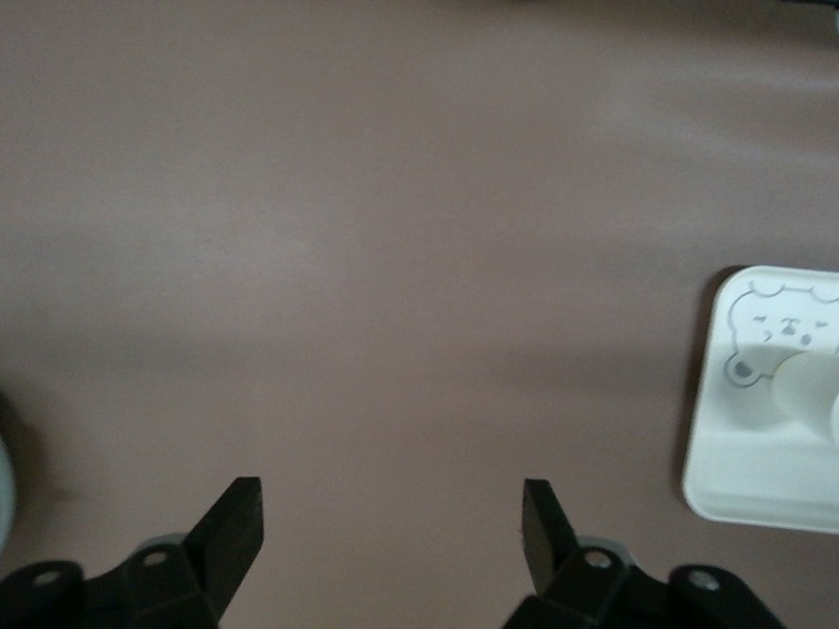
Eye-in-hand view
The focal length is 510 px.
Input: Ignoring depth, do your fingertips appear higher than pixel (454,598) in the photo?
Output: Yes.
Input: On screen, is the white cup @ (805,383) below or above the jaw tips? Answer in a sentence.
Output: The white cup @ (805,383) appears above the jaw tips in the image.
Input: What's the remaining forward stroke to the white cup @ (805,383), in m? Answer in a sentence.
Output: Measured along the approach axis, the fingertips are short of the white cup @ (805,383) by 0.254 meters.
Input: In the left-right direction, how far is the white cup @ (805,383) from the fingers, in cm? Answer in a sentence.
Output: To be in line with the white cup @ (805,383), the fingertips should slide 32.7 centimeters to the right.
